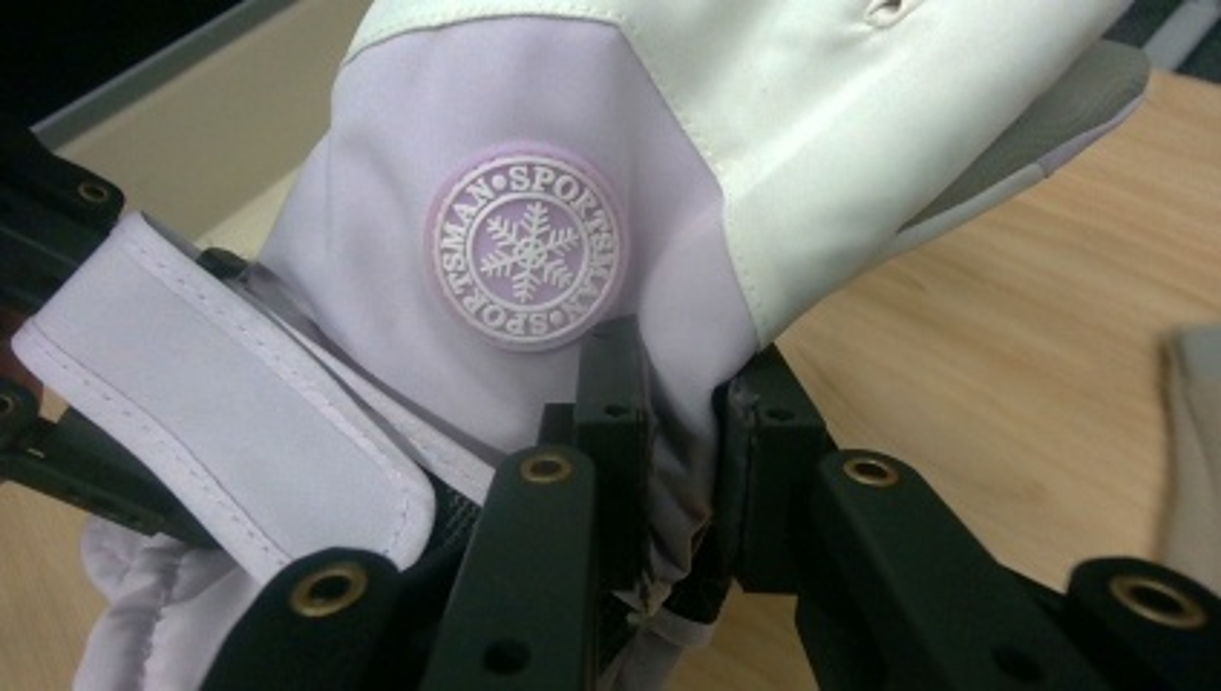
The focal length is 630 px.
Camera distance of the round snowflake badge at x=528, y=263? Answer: Depth: 3.4 inches.
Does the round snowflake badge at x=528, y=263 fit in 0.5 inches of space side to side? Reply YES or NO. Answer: NO
